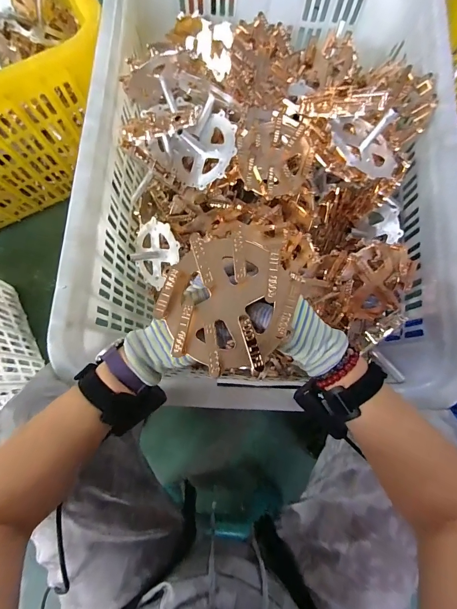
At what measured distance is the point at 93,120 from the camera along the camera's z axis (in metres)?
0.493

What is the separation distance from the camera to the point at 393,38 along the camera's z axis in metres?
0.682

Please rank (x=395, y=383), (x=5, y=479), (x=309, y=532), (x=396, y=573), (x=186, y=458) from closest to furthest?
1. (x=5, y=479)
2. (x=396, y=573)
3. (x=309, y=532)
4. (x=395, y=383)
5. (x=186, y=458)

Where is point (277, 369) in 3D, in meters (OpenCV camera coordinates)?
(0.093, 0.124, 0.612)

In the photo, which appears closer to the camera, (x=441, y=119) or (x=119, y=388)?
(x=119, y=388)

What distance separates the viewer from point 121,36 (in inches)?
21.53

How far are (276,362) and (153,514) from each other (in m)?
0.316

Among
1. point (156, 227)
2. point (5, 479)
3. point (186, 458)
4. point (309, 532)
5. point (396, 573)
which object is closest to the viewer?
point (5, 479)

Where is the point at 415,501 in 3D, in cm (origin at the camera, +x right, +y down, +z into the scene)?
(18.0, 19.0, 30.8)

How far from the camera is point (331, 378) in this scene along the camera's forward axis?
1.111 ft

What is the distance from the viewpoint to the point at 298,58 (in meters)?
0.667

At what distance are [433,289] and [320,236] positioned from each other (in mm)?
207

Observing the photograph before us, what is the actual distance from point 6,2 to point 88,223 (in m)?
0.556

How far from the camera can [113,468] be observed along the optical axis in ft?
1.306

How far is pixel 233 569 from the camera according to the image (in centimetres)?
40.8

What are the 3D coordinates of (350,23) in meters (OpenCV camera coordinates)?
(0.260, -0.598, 0.680)

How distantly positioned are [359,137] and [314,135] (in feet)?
0.248

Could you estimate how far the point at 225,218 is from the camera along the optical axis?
0.625 meters

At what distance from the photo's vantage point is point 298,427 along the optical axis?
0.754 m

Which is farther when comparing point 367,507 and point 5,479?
point 367,507

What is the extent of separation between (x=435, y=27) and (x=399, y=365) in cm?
58.6

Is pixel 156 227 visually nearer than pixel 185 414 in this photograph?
Yes

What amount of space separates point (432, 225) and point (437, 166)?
0.314 feet
